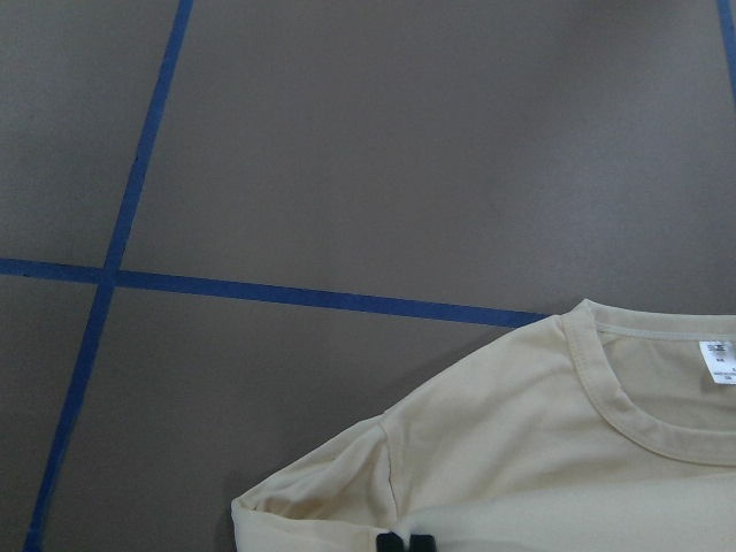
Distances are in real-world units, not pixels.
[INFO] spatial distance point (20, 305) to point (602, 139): 377 millimeters
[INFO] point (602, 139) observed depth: 355 millimeters
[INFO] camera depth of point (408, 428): 291 millimeters
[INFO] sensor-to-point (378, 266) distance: 324 millimeters
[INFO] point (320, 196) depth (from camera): 338 millimeters
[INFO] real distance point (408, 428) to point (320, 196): 151 millimeters
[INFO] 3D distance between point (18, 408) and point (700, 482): 368 millimeters
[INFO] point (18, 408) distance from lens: 291 millimeters
